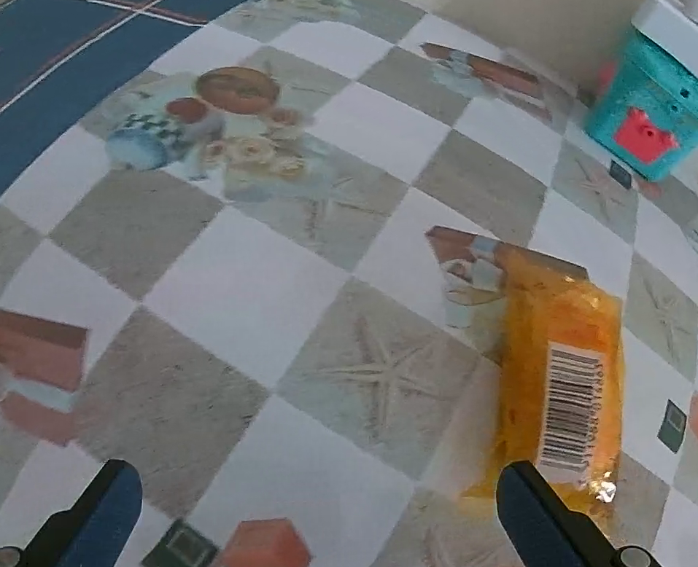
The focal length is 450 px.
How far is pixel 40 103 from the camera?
220mm

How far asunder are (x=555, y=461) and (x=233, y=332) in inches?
5.07

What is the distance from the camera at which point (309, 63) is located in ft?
0.853

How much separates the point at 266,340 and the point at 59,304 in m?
0.094

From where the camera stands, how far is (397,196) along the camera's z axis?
21.7 centimetres

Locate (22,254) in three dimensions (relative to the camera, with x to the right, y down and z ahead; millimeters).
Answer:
(-153, -19, 172)

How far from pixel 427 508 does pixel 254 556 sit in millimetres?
67

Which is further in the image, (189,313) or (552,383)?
(189,313)

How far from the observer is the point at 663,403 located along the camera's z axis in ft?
0.625

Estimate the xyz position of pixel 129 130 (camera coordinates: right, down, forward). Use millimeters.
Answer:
(-117, -87, 214)

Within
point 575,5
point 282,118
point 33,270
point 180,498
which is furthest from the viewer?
point 575,5

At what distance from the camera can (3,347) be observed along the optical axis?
150mm

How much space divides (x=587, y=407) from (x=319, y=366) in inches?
4.03

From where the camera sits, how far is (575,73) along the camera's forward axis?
307 mm

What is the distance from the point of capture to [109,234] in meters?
0.184

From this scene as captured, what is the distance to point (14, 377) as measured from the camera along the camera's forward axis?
14.6 centimetres

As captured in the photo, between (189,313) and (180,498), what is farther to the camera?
(189,313)
